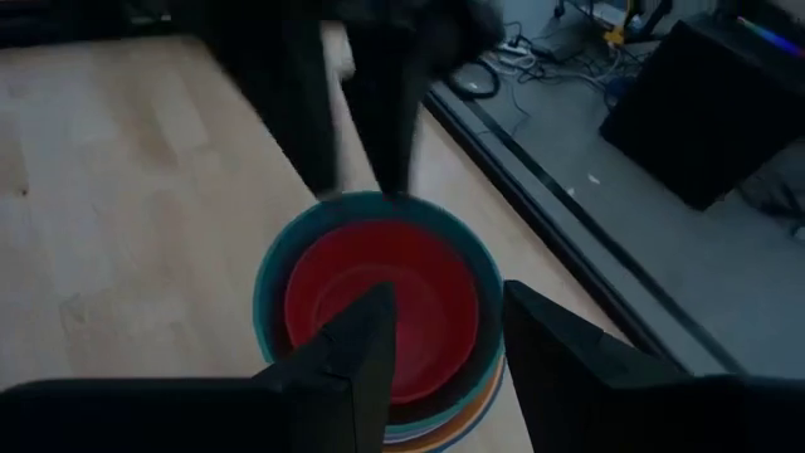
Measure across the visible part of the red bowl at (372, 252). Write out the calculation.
Actual size: about 12.2 cm
Edge pixels: (304, 255), (469, 351)
Size in pixels = sqrt((469 - 304)^2 + (351 - 255)^2) = 191 px
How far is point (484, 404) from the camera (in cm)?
23.9
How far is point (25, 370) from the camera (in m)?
0.31
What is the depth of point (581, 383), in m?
0.06
